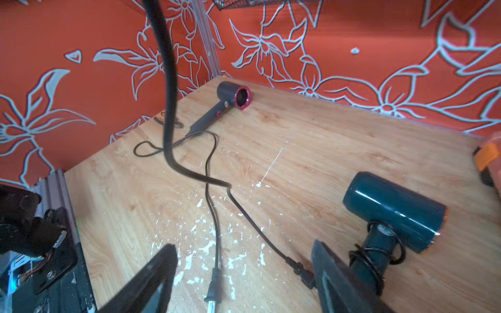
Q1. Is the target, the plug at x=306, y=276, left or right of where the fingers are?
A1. right

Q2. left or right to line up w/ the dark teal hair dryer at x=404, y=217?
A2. right

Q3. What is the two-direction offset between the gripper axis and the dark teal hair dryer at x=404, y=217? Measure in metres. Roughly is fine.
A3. 0.22 right; 0.10 down

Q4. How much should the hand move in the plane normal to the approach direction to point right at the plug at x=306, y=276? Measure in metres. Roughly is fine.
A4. 0.09 right; 0.18 down

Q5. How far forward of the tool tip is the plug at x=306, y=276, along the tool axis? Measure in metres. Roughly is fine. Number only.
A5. 0.09

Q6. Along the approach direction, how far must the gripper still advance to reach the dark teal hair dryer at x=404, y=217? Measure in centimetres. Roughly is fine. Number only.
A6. 12

